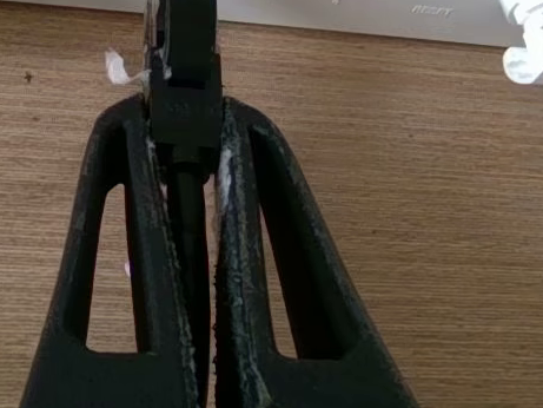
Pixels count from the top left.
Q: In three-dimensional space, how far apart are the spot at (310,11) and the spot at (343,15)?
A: The direct distance between the spot at (310,11) and the spot at (343,15) works out to 0.3 inches.
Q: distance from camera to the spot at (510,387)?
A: The spot at (510,387) appears at a camera distance of 5.7 inches.
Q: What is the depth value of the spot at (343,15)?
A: From the viewpoint of this photo, the spot at (343,15) is 6.5 inches away.
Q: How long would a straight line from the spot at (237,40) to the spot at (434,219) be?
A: In the real scene, the spot at (237,40) and the spot at (434,219) are separated by 2.1 inches, point to point.
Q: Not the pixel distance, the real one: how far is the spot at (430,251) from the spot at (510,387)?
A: As the crow flies, the spot at (430,251) to the spot at (510,387) is 1.1 inches.
